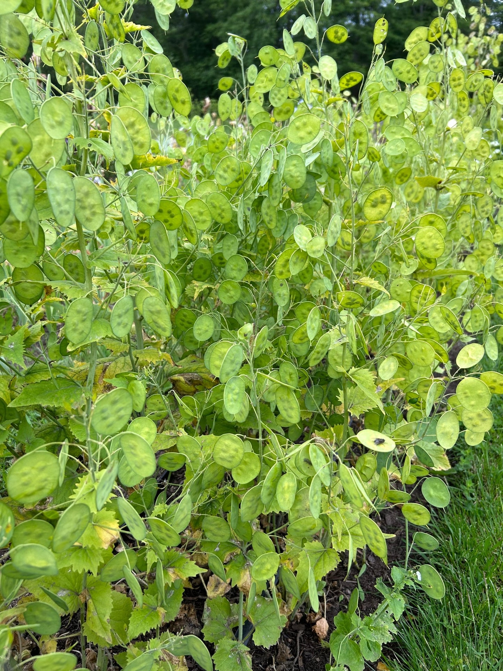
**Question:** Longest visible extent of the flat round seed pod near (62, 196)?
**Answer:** It's 4.4 cm long.

